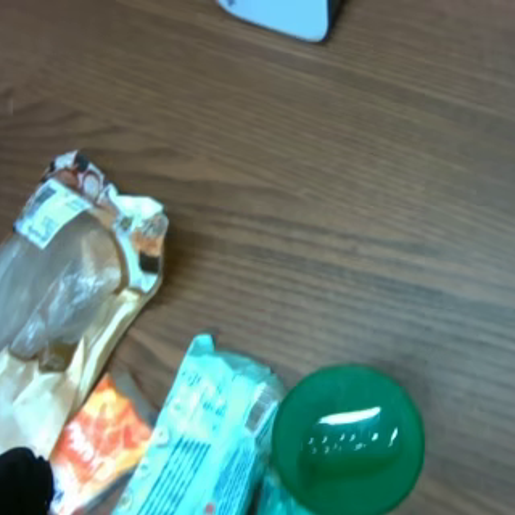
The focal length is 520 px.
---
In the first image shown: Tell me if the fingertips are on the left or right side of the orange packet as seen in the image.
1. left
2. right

2. right

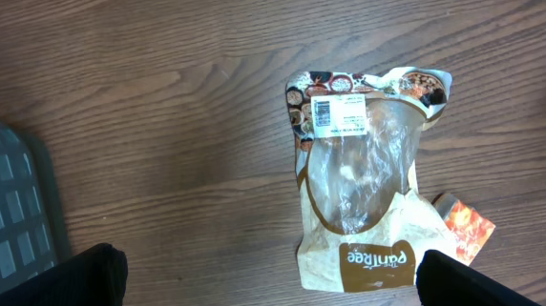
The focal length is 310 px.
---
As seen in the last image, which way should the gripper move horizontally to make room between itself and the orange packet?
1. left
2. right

1. left

